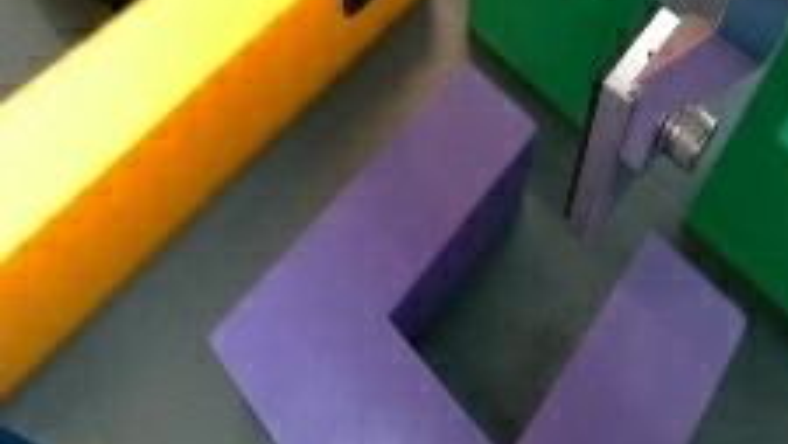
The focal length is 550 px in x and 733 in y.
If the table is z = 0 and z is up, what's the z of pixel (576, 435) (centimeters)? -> ~3 cm
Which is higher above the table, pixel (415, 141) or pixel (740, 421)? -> pixel (415, 141)
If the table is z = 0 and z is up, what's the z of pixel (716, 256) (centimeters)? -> ~0 cm
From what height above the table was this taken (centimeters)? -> ~16 cm
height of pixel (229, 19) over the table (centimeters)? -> ~4 cm
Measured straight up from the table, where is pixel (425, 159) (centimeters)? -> ~3 cm
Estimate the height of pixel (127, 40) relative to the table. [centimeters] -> ~4 cm
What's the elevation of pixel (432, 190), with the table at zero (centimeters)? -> ~3 cm
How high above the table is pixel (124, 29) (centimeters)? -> ~4 cm
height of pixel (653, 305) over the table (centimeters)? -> ~3 cm
